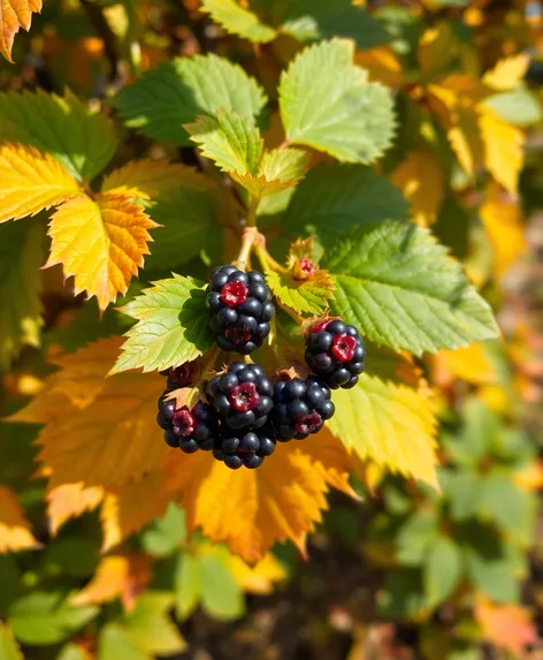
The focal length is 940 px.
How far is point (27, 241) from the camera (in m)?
0.315
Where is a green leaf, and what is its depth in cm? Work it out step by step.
Position in the image: (405, 289)
Edge pixels: (329, 250), (492, 338)
Size in the image = √((492 − 329)² + (338 − 250)²) = 185 px
Actual size ≈ 5.4 cm
Depth = focal length × actual size / size in the image = 940 × 5.4 / 185 = 27.4 cm
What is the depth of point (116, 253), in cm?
25.6
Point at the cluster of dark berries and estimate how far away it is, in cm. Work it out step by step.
Position in the image: (247, 386)
Edge pixels: (185, 450), (328, 319)
Size in the image = √((328 − 185)² + (450 − 319)²) = 194 px
Actual size ≈ 4.9 cm
Depth = focal length × actual size / size in the image = 940 × 4.9 / 194 = 23.7 cm
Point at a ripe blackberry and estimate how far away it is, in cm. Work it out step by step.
Position in the image: (239, 309)
Edge pixels: (232, 266), (245, 354)
Size in the image = √((245 − 232)² + (354 − 266)²) = 89 px
Actual size ≈ 2.2 cm
Depth = focal length × actual size / size in the image = 940 × 2.2 / 89 = 23.2 cm
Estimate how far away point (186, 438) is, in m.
0.234
